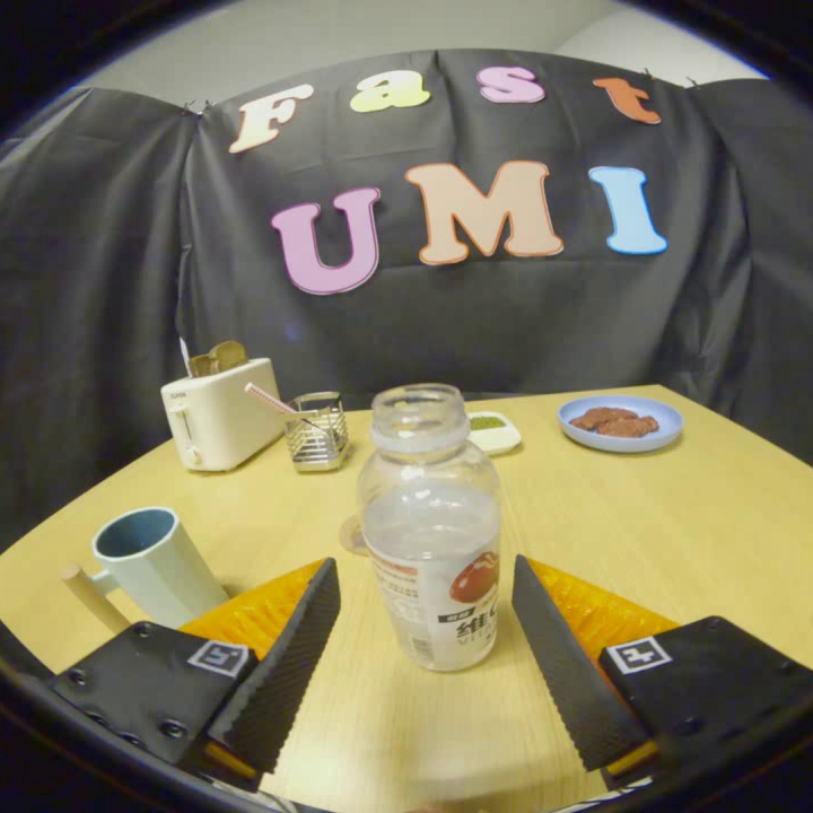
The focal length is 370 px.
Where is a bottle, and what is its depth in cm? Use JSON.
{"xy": [430, 512], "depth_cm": 13.0}
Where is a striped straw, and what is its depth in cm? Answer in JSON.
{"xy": [254, 391], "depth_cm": 39.8}
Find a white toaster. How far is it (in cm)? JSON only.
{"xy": [225, 425], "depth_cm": 47.5}
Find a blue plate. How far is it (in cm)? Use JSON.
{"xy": [646, 408], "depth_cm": 50.8}
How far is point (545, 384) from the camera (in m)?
0.814
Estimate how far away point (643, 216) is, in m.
0.640
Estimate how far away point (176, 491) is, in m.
0.427
